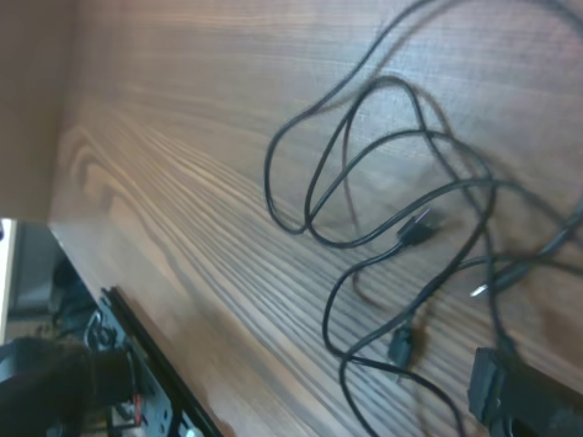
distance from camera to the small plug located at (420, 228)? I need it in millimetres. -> 231mm
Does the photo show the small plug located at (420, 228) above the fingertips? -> yes
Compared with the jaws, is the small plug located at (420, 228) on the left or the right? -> right
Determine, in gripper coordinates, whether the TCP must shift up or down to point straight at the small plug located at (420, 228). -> down
